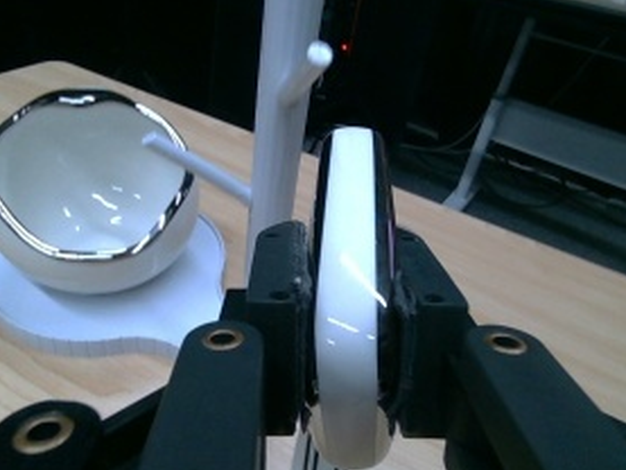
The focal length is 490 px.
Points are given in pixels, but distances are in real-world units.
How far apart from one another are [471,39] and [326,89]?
55.6 cm

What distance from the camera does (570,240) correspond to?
1633 millimetres

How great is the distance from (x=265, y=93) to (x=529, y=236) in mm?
1612

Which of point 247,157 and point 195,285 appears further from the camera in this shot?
point 247,157

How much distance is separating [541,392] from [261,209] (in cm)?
15.8

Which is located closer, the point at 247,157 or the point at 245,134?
the point at 247,157

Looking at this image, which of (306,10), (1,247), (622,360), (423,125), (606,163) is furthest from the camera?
(423,125)

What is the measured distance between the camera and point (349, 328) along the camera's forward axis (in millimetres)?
79

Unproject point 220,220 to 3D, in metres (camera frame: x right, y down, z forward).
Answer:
(-0.081, -0.013, 0.426)

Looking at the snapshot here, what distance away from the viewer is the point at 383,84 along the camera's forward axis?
1.777 meters

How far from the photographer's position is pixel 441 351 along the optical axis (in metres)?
0.078

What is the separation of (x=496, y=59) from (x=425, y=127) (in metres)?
0.378

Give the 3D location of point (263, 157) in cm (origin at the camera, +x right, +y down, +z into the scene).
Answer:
(-2.0, -3.1, 19.5)

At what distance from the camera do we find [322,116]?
196.5 centimetres

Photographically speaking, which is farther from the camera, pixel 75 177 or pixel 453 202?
pixel 453 202

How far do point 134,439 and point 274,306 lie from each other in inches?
1.08

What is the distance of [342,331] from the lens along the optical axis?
79 mm

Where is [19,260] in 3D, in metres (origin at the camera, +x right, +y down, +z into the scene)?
(-0.172, 0.015, 0.278)

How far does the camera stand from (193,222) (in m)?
0.323

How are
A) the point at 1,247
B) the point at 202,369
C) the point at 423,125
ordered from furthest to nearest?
the point at 423,125, the point at 1,247, the point at 202,369

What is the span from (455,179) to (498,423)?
73.71 inches

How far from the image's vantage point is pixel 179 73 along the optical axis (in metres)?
1.661

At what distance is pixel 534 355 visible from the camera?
0.069m
